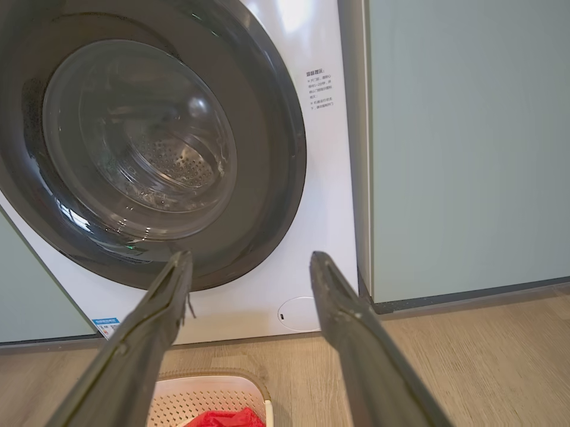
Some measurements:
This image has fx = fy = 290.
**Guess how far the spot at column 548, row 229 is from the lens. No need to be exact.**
55 cm

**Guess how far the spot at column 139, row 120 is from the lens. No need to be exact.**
41 cm

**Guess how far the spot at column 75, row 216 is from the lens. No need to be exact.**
46 cm

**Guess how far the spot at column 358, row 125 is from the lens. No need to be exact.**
44 cm

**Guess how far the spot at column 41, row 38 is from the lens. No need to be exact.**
32 cm

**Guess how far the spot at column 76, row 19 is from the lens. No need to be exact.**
32 cm

